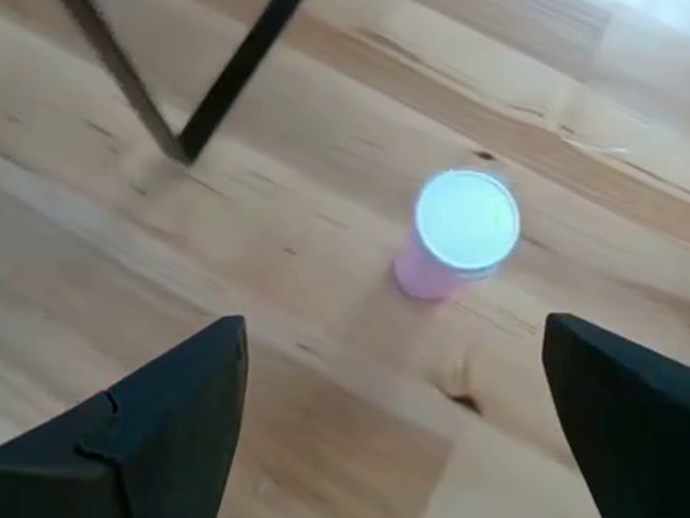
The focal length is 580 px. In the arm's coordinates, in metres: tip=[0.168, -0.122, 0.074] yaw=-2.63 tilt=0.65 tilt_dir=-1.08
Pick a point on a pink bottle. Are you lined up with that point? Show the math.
Pink bottle: pixel (468, 220)
Going straight down, the gripper lands at: (372, 371)
Offset right in the image ~ 0.021 m
Offset up in the image ~ 0.033 m
Image right, in the arm's axes = (cos(yaw), sin(yaw)) = (cos(-2.63), sin(-2.63)) = (-0.872, -0.490)
Image up, in the arm's axes = (-sin(yaw), cos(yaw)) = (0.490, -0.872)
Move = offset right * image right + offset up * image up = 0.021 * (-0.872, -0.490) + 0.033 * (0.490, -0.872) = (-0.002, -0.039) m
Target = tip + move = (0.168, -0.122) + (-0.002, -0.039) = (0.166, -0.161) m
Distance to move = sqrt((-0.002)**2 + (-0.039)**2) = 0.039 m
Lined up (within 0.02 m)? 0.039 >= 0.02, so no
